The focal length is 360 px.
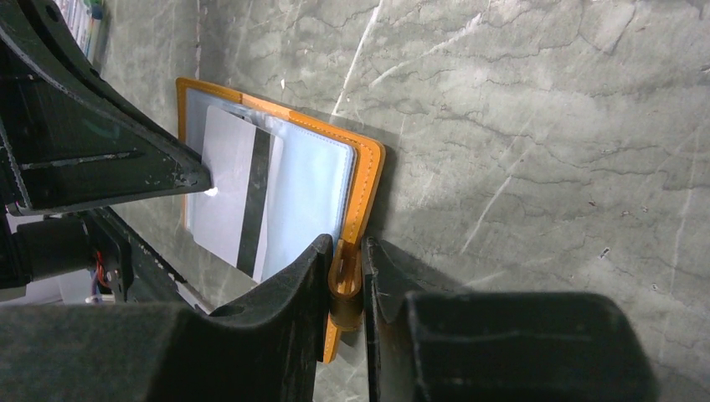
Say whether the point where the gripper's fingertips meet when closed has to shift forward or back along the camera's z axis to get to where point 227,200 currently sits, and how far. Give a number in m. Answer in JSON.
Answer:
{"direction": "forward", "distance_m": 0.055}

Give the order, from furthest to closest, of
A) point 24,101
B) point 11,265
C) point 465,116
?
1. point 11,265
2. point 24,101
3. point 465,116

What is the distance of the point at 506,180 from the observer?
11.3 cm

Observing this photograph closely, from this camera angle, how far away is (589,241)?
101mm

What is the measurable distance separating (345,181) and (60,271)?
0.404m

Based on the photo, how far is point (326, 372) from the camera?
187 mm

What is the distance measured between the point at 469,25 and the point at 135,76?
0.929 feet

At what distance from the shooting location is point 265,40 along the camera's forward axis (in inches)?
7.00

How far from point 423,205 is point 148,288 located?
321mm

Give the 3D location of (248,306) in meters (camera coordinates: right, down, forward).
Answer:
(-0.024, 0.023, 0.078)

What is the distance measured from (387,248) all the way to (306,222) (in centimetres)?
4.0

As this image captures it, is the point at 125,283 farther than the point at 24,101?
Yes

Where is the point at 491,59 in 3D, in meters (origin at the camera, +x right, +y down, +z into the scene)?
(0.040, -0.043, 0.111)

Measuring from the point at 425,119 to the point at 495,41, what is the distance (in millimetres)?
33

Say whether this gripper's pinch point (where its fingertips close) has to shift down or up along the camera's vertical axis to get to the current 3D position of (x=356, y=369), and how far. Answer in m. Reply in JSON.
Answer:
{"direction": "down", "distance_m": 0.062}

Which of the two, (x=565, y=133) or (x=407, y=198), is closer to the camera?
(x=565, y=133)

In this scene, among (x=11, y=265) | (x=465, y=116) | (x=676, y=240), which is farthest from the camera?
(x=11, y=265)

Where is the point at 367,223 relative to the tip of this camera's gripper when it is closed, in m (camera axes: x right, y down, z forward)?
(0.008, -0.009, 0.004)

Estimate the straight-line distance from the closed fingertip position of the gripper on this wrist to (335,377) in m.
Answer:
0.079

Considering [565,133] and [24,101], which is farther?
[24,101]

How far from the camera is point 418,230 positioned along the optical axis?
5.42 inches

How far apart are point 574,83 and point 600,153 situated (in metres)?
0.020

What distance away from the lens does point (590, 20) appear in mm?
93

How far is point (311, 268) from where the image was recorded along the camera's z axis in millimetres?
107

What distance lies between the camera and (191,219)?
0.237m

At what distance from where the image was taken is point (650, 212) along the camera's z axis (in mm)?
91

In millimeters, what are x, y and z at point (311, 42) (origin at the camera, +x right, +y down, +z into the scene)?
(-22, -69, 158)
